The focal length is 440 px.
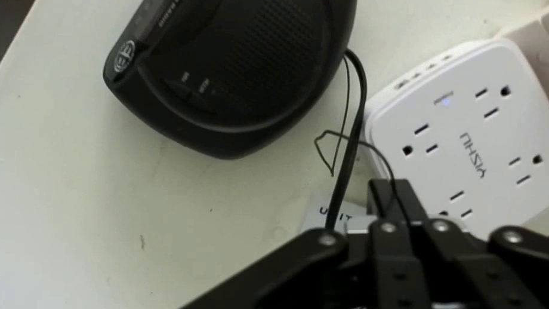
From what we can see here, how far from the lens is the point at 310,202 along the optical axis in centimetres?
28.6

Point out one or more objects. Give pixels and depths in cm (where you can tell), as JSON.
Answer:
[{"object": "clock radio", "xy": [239, 50], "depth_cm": 22.0}, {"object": "thicker cord", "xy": [356, 122]}, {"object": "power strip", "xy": [469, 137], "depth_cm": 23.5}, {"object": "cable", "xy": [372, 147]}]

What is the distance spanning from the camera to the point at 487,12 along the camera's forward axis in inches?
10.13

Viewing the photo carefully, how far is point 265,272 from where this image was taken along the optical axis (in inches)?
4.18

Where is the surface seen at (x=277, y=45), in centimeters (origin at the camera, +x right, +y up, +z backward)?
(0.2, 5.5, -22.0)

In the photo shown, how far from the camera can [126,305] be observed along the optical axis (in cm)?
30.5

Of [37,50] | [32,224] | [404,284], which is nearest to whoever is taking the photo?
[404,284]

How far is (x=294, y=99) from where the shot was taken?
228 mm

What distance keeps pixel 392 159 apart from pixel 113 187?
17.4 cm

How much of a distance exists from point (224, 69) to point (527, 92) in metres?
0.164

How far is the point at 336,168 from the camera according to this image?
280 millimetres

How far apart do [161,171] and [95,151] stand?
4.1cm

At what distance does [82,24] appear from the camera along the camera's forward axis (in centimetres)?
26.5

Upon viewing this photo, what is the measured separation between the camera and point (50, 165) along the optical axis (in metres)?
0.285

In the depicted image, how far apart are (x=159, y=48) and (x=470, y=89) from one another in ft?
0.537

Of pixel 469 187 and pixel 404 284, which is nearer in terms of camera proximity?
pixel 404 284

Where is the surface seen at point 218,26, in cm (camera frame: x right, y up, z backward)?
(-2.7, 6.3, -21.8)
